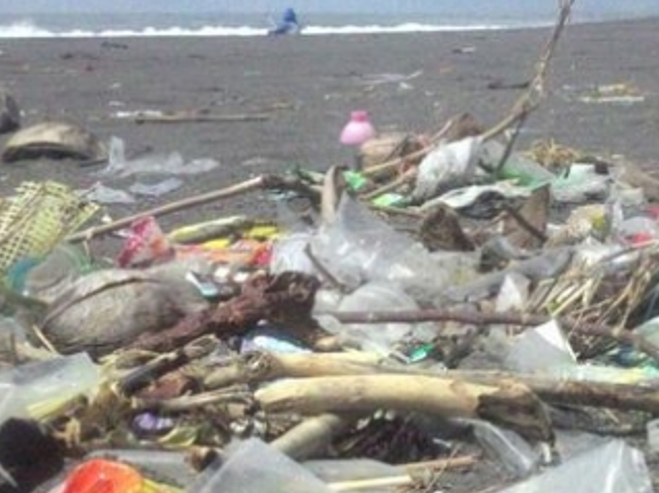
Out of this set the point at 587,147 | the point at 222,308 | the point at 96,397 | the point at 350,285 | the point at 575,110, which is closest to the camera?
the point at 96,397

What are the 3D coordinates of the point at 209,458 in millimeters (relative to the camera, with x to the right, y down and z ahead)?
(-265, 474, 2743)

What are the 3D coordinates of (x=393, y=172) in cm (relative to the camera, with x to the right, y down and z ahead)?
(33, -38, 631)

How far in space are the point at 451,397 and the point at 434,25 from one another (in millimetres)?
52629

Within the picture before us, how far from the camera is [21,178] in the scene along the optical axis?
873cm

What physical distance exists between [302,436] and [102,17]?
7330 centimetres

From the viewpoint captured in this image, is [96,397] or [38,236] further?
[38,236]

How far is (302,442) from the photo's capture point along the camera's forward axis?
2899mm

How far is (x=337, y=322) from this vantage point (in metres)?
3.79

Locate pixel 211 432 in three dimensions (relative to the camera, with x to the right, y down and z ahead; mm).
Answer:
(-289, 460, 3043)

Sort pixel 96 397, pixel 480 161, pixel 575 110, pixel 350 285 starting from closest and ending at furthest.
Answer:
pixel 96 397 → pixel 350 285 → pixel 480 161 → pixel 575 110

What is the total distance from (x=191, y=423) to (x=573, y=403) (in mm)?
974

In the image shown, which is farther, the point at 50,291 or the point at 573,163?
the point at 573,163

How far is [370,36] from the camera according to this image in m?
37.2

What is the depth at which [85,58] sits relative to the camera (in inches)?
953

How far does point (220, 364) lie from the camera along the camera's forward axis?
10.8 ft

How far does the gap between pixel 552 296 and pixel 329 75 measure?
15324mm

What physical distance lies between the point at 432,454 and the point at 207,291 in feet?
4.44

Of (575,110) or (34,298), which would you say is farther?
(575,110)

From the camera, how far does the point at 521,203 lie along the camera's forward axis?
536cm

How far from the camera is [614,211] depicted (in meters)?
5.16

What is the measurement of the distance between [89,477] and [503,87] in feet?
45.0

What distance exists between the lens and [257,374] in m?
3.15
